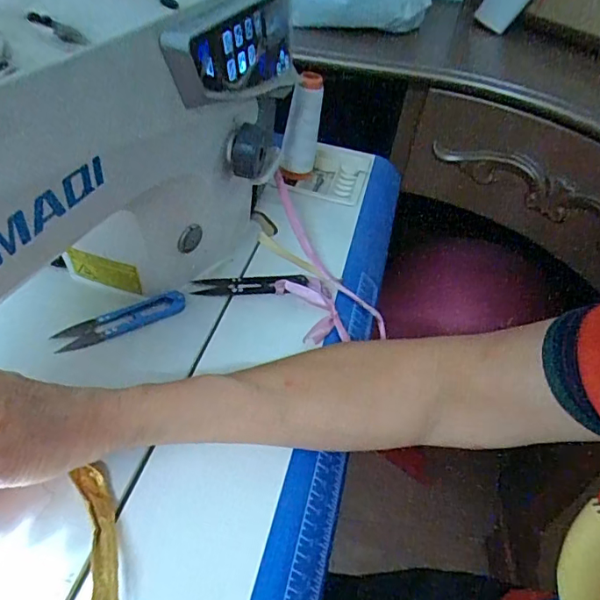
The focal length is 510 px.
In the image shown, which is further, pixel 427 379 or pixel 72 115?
pixel 427 379

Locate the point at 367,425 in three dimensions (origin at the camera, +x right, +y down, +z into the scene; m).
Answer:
(0.043, 0.080, 0.325)

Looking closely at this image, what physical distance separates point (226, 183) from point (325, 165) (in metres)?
0.248

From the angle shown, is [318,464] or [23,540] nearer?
[23,540]

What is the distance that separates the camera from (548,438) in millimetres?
315

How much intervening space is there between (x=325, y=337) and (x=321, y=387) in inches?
3.90

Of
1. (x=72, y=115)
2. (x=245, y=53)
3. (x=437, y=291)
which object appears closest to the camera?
(x=72, y=115)

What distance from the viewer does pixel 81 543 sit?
280 mm

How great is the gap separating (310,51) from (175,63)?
0.456 meters

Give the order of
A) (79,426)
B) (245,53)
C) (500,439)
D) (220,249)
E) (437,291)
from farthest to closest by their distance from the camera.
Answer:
1. (437,291)
2. (220,249)
3. (245,53)
4. (500,439)
5. (79,426)

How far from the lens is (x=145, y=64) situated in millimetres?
281

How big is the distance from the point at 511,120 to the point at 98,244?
61.0 centimetres

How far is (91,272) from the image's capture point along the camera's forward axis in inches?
16.38

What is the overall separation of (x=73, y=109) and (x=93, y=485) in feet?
0.693

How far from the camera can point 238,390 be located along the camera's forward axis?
1.021ft

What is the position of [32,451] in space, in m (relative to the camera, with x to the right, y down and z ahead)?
(-0.137, 0.077, 0.260)

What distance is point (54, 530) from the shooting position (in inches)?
11.21

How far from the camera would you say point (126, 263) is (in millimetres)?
388

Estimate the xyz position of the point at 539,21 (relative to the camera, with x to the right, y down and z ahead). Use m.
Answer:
(0.405, -0.470, 0.860)

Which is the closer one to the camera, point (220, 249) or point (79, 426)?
point (79, 426)

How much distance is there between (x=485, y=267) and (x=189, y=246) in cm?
60.9

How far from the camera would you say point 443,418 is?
33.7 centimetres

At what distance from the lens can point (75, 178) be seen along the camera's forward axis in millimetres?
240
